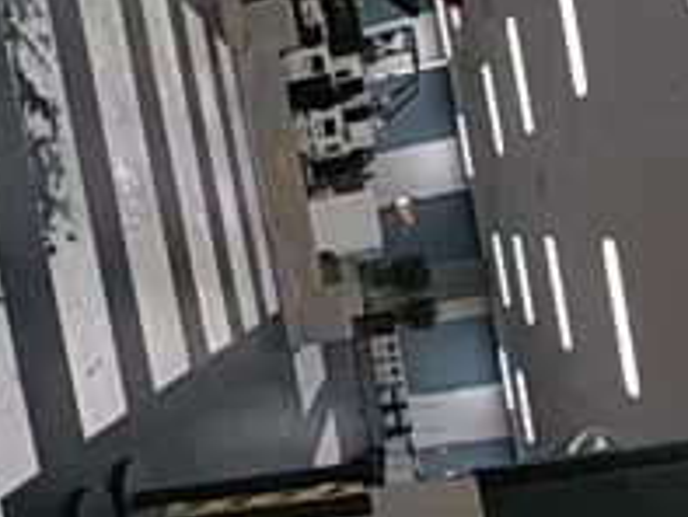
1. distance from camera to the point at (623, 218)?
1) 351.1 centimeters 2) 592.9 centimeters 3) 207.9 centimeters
2) 592.9 centimeters
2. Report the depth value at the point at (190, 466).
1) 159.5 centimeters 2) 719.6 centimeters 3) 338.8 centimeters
3) 338.8 centimeters
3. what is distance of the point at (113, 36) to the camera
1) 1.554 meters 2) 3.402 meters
2) 3.402 meters
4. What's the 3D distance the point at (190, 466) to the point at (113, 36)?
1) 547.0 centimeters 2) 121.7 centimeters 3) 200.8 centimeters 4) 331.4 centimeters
3) 200.8 centimeters
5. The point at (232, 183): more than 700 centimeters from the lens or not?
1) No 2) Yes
1) No
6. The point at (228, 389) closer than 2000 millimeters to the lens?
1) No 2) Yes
1) No
